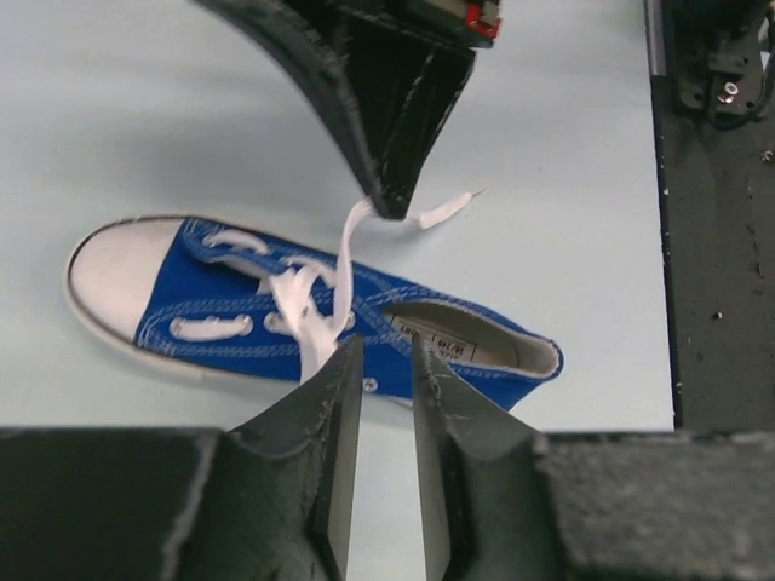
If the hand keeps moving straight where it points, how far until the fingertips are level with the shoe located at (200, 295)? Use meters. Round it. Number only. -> 0.07
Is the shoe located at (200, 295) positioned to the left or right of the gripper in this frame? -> left
